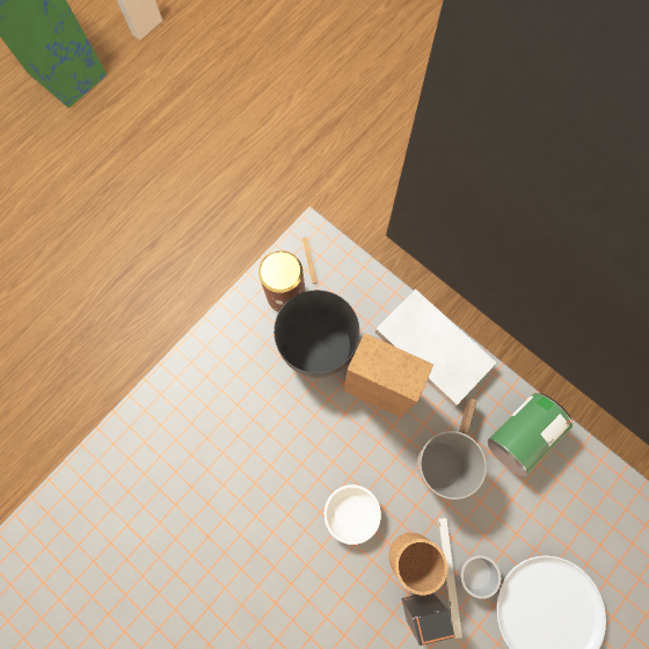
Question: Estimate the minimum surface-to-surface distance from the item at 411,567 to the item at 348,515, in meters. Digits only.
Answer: 0.03

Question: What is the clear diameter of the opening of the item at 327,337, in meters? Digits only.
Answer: 0.12

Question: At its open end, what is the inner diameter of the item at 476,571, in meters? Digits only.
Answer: 0.05

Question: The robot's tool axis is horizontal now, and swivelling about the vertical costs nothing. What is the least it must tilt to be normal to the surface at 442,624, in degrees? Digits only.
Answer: 90

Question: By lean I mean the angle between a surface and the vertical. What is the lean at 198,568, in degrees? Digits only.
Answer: 90

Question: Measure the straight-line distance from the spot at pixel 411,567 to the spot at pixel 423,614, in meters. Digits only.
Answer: 0.12

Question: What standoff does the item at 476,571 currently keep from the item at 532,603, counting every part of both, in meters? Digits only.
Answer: 0.01

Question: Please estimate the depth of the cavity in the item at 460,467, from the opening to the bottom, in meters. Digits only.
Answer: 0.10

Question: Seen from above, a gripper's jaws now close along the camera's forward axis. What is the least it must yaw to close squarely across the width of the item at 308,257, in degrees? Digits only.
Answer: 77

